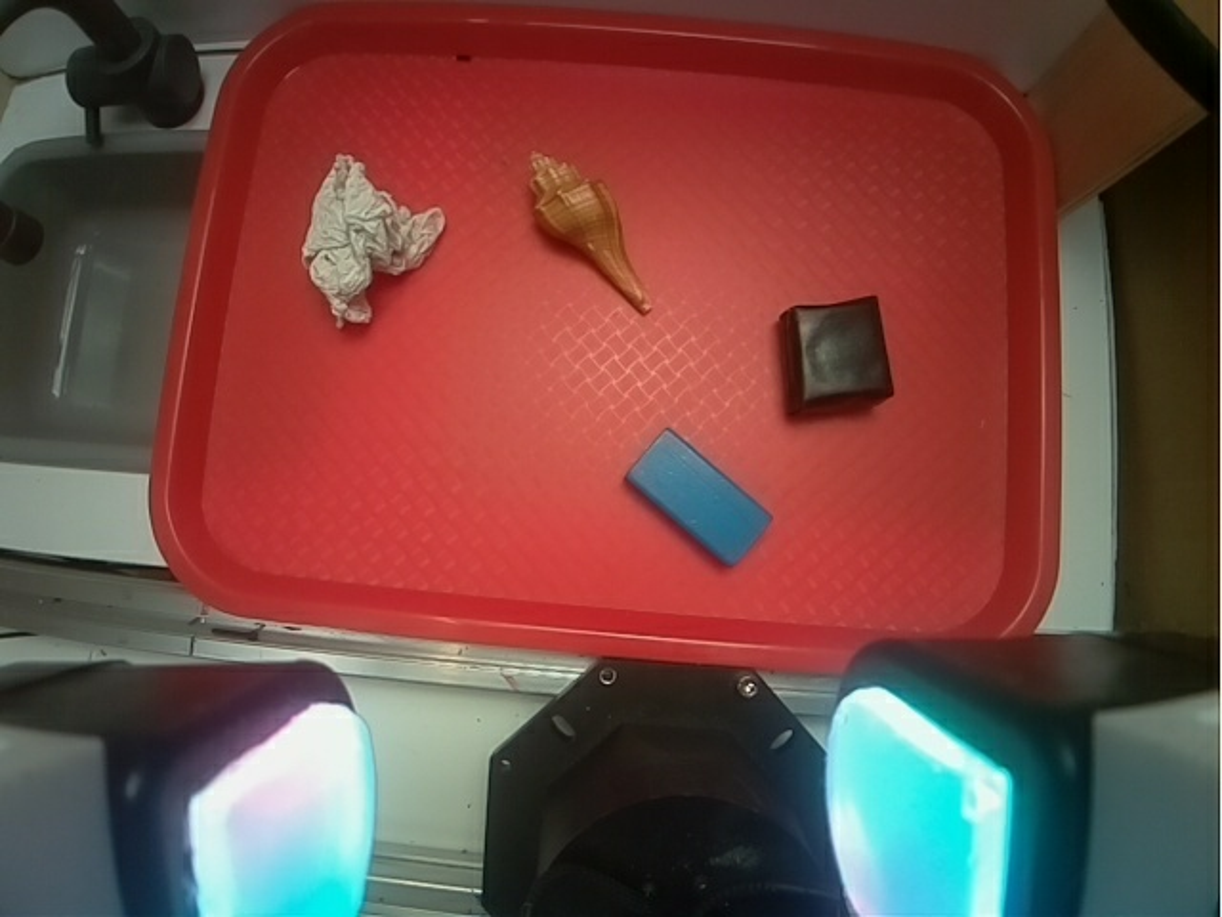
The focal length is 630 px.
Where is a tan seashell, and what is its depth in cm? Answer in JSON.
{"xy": [587, 220], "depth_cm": 28.6}
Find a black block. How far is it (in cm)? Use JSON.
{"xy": [839, 354], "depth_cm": 28.1}
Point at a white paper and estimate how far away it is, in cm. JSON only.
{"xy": [365, 235], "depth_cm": 27.1}
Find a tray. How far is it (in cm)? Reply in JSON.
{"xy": [571, 621], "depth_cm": 28.7}
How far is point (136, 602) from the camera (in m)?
0.30
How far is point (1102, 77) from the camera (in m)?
0.26
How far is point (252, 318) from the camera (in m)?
0.31
